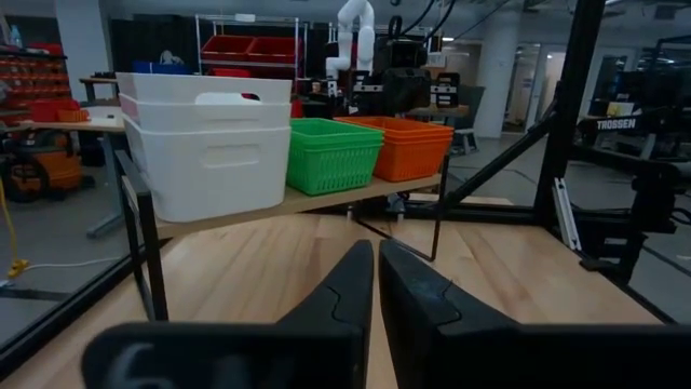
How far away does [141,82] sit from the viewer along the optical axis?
0.272 metres

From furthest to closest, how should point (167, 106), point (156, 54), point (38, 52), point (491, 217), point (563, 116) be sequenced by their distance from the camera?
point (156, 54), point (38, 52), point (491, 217), point (563, 116), point (167, 106)

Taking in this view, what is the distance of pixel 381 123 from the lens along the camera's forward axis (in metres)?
0.590

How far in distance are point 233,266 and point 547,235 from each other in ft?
2.002

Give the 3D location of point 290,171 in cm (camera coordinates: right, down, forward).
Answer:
(-6.8, -3.1, 41.7)

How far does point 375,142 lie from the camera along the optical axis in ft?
1.388

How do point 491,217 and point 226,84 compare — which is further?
point 491,217

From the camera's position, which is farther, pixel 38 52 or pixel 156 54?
pixel 156 54

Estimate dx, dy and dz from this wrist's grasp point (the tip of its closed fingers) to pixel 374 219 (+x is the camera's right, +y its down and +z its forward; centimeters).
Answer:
(4.5, 2.8, 62.8)

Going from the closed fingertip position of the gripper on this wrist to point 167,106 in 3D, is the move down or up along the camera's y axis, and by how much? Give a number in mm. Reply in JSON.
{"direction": "up", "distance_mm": 95}

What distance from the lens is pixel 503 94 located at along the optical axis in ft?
15.948

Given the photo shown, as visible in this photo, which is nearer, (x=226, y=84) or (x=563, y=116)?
(x=226, y=84)

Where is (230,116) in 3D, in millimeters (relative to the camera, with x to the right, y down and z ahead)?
(-107, -74, 318)

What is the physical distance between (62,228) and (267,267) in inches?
108.79

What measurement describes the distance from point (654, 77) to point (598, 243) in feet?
16.569

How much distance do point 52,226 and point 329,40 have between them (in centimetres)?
286.3

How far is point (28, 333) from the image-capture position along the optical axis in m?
0.352

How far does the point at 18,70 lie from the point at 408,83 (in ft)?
14.781

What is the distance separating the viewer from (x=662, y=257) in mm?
2451

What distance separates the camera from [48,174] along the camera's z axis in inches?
117.10

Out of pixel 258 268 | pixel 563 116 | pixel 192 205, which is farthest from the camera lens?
pixel 563 116

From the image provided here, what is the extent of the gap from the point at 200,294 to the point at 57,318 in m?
0.146

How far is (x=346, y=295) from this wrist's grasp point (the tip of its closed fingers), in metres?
0.042

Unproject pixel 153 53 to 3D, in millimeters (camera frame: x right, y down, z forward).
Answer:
(-2467, -1831, 4406)

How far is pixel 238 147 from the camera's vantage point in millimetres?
331

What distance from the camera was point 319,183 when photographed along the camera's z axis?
15.93 inches

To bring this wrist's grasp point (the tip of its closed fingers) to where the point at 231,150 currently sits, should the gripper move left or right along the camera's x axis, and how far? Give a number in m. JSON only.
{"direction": "left", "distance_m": 0.119}
